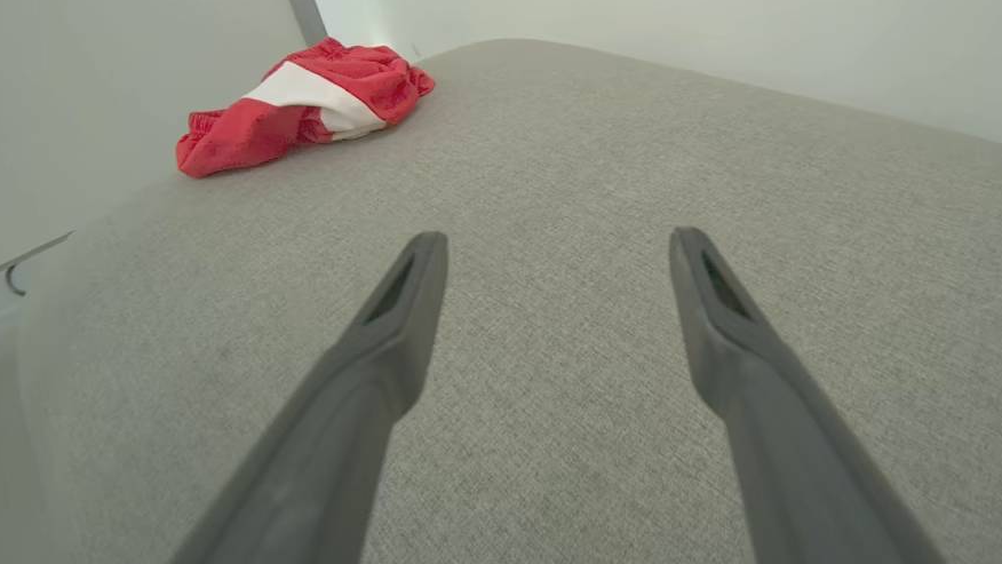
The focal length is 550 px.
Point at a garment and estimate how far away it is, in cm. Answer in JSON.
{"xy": [338, 93], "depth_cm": 38.8}
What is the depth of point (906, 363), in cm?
20.3
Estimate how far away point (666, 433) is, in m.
0.198
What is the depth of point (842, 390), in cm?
19.9
